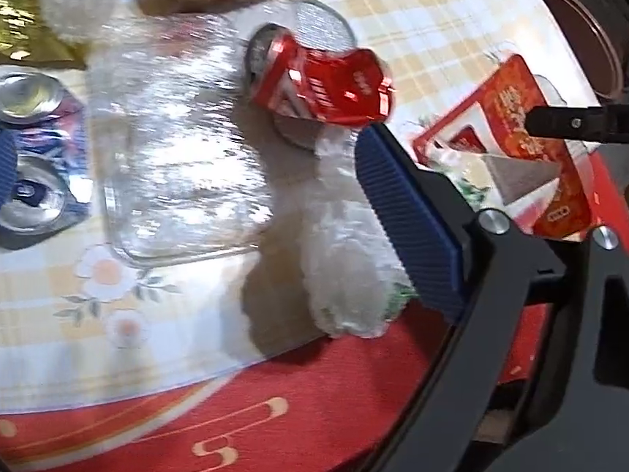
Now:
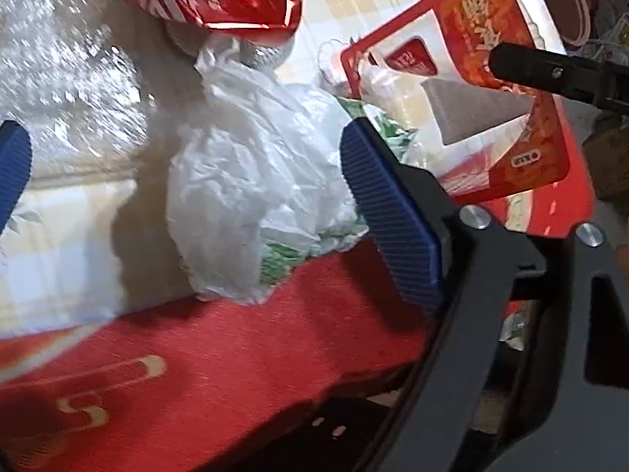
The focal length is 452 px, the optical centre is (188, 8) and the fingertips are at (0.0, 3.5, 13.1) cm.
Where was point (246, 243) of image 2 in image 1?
[381, 282]
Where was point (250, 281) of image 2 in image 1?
[377, 314]
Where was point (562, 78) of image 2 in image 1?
[580, 127]
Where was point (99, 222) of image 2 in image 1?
[230, 289]
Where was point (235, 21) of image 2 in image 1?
[345, 115]
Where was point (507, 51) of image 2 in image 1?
[537, 113]
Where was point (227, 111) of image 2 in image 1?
[351, 186]
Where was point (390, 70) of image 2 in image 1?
[453, 151]
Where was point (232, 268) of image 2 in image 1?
[367, 304]
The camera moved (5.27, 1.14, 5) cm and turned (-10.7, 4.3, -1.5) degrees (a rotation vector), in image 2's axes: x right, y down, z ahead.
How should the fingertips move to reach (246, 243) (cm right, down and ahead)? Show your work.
Match in image 1: (381, 282)
Lens distortion: too large to triangulate
Depth: about 14.7 cm
Right of the camera: about 2.1 cm
Down from the camera: about 8.5 cm
Offset = (right, down, depth) - fingertips = (2.1, 8.5, 14.7) - (0.0, 3.5, 13.1) = (2.1, 5.0, 1.6) cm
Would the fingertips close on that exact spot? no
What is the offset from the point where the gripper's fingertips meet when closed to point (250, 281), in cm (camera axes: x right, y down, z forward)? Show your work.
Match in image 1: (377, 314)
Lens distortion: too large to triangulate
Depth: about 15.0 cm
Right of the camera: about 2.4 cm
Down from the camera: about 10.5 cm
Offset = (right, down, depth) - fingertips = (2.4, 10.5, 15.0) - (0.0, 3.5, 13.1) = (2.4, 7.0, 1.9) cm
Would the fingertips close on that exact spot? no
